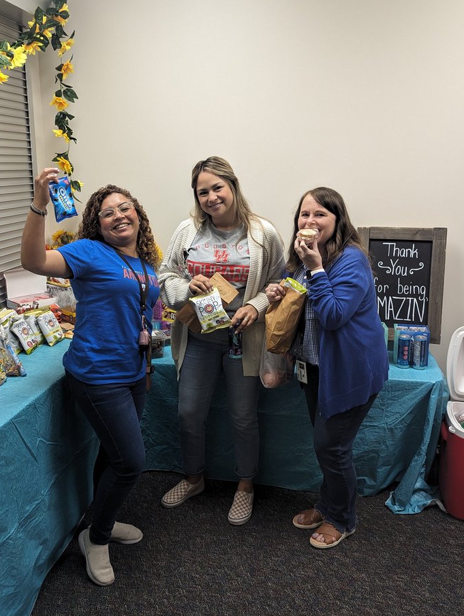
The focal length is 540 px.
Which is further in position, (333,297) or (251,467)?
(251,467)

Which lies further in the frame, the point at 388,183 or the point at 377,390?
the point at 388,183

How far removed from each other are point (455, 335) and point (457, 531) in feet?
2.90

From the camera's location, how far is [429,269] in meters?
2.82

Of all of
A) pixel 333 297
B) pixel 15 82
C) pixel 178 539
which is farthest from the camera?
pixel 15 82

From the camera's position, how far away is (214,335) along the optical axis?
91.6 inches

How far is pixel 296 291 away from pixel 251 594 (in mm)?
1138

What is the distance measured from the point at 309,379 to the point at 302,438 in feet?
1.66

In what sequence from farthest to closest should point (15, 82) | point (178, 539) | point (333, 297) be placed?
1. point (15, 82)
2. point (178, 539)
3. point (333, 297)

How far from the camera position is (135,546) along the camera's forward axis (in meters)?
2.29

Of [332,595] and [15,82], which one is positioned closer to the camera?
[332,595]

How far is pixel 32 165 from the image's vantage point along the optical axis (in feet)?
9.71

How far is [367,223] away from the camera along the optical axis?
2.89 metres

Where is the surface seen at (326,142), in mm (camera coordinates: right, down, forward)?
(490, -862, 2807)

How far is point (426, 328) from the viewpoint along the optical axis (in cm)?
267

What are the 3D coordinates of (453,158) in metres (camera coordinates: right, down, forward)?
(1.10, -0.75, 2.73)

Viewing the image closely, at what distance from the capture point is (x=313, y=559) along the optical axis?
2.26 meters

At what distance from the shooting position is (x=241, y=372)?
2.35 metres

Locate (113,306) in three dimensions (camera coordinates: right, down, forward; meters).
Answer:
(-0.43, 0.00, 1.94)

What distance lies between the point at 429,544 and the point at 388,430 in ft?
1.58

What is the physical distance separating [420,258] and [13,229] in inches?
83.8

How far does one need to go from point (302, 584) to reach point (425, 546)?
23.3 inches

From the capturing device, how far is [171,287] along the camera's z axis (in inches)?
88.3
